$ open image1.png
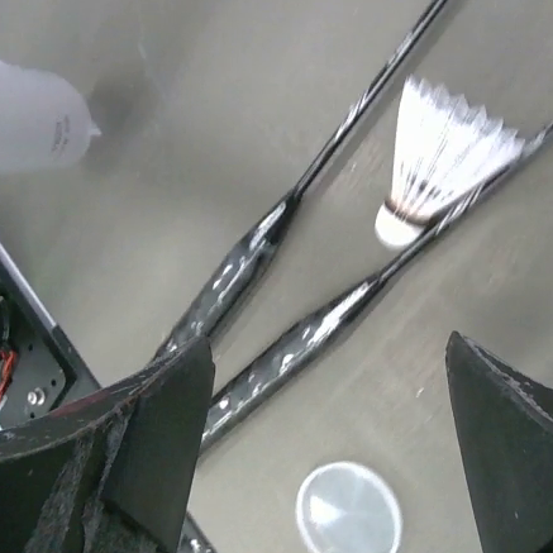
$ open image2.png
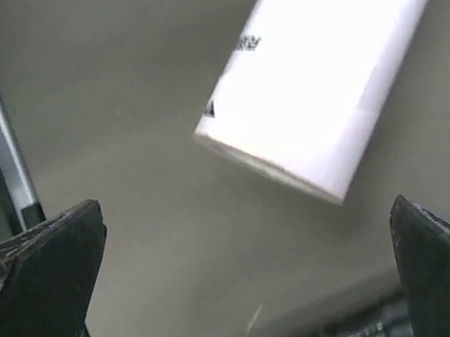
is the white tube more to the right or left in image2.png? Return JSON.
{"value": "right"}
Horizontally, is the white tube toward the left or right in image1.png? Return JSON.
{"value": "left"}
